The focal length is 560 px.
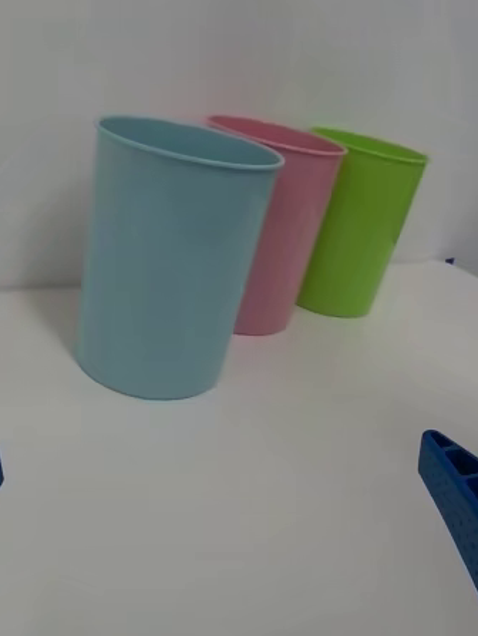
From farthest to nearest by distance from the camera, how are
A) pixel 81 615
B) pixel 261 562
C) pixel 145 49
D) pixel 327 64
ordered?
pixel 327 64 > pixel 145 49 > pixel 261 562 > pixel 81 615

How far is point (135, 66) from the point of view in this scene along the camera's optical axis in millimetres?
587

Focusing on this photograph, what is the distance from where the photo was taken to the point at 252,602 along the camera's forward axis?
35.1 centimetres

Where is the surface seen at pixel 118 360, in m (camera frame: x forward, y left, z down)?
(0.495, 0.107, 0.038)

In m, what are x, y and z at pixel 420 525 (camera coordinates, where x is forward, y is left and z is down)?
(0.445, -0.140, 0.161)

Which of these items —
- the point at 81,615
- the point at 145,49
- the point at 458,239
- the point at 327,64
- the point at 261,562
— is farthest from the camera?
the point at 458,239

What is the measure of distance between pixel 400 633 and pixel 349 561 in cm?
5.5

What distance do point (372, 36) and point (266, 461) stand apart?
1.939 feet

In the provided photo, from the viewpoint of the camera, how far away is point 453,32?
82.5 cm

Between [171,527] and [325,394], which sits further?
[325,394]

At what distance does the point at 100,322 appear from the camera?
0.488 m

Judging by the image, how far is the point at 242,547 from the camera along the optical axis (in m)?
0.387

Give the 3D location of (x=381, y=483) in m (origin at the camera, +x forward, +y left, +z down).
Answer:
(0.481, -0.120, 0.139)

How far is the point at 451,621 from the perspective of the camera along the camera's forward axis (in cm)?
37.2

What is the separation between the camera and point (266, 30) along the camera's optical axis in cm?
65.3

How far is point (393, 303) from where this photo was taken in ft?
2.825

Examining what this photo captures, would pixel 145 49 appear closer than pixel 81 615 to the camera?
No

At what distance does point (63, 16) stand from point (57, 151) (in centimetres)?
13.3

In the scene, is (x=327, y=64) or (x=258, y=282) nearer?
(x=258, y=282)

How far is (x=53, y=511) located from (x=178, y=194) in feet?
0.795

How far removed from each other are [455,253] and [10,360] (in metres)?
0.914

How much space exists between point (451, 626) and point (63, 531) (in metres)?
0.257

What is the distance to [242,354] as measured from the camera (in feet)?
2.045
